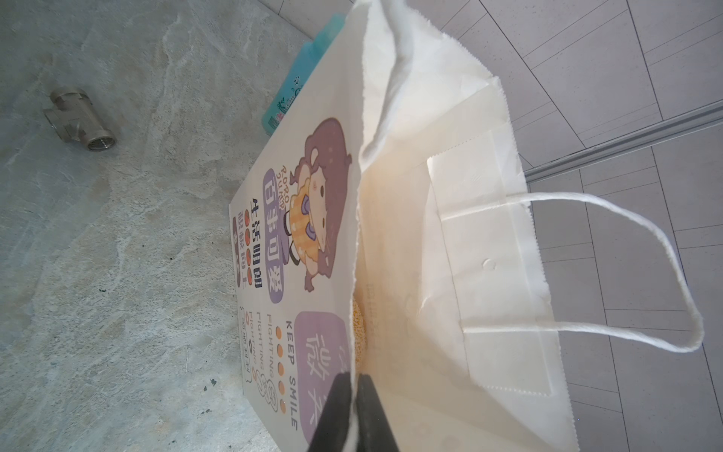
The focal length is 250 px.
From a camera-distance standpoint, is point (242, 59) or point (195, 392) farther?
point (242, 59)

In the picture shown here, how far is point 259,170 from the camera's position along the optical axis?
21.8 centimetres

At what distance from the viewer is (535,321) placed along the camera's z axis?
0.558 feet

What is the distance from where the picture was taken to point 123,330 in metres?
0.236

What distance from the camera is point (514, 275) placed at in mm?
180

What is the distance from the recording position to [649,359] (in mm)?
565

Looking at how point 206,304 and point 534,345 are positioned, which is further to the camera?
point 206,304

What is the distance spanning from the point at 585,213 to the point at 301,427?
3.067 feet

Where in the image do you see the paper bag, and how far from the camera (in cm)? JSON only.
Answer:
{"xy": [298, 254], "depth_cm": 14.6}

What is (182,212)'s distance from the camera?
0.915 feet

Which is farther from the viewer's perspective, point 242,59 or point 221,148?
point 242,59

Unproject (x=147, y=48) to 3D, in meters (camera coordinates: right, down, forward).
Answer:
(-0.231, -0.200, 0.285)

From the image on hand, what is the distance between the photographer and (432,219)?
0.750ft

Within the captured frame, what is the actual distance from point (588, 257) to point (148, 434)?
973 mm

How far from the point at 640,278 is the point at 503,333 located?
73.1cm

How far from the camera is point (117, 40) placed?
0.887 feet

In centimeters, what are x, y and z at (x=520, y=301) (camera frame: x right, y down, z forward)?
(11.9, 4.3, 17.7)

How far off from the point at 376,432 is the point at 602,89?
2.536 ft
